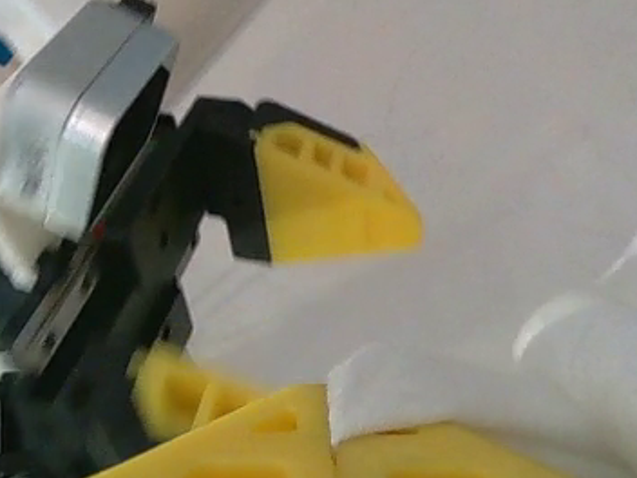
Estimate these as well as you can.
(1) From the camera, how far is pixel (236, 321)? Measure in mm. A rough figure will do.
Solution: 596 millimetres
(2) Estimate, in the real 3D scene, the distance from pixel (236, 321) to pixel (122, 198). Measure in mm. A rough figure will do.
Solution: 394 millimetres
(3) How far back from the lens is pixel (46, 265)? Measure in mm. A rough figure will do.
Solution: 198 millimetres
